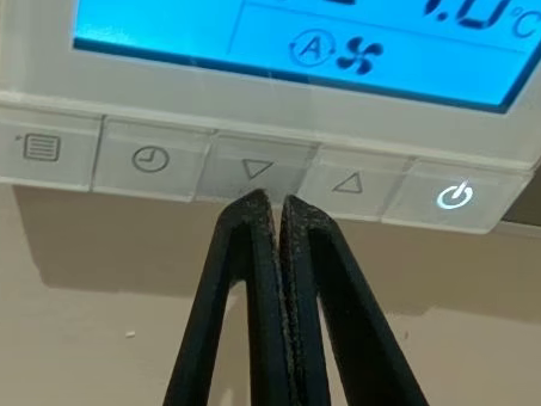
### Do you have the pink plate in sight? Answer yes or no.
no

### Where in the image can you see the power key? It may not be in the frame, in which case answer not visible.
(x=456, y=195)

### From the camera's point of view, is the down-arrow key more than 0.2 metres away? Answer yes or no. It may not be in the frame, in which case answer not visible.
no

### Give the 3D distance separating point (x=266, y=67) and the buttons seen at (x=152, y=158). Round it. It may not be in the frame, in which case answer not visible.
about 0.02 metres

